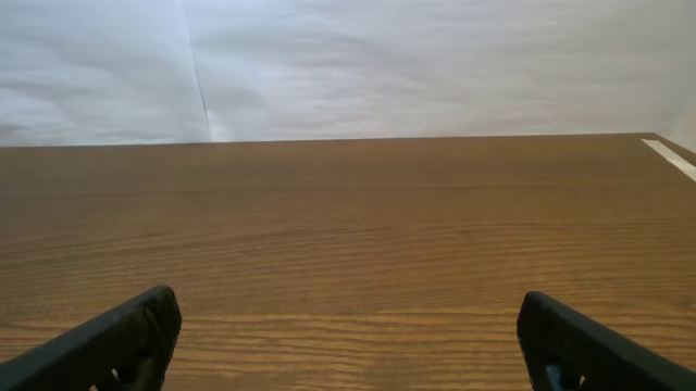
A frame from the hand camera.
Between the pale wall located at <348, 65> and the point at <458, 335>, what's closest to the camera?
The point at <458, 335>
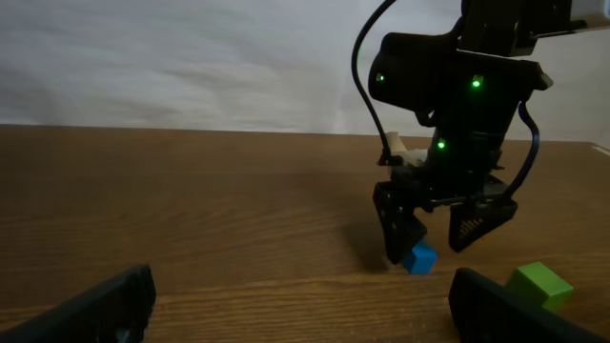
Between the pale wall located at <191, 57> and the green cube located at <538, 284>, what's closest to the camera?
The green cube
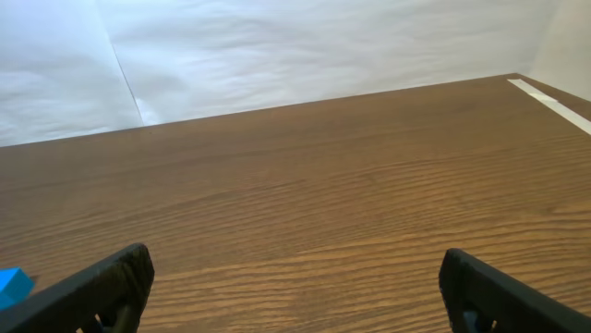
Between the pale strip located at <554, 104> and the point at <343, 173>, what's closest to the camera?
The point at <343, 173>
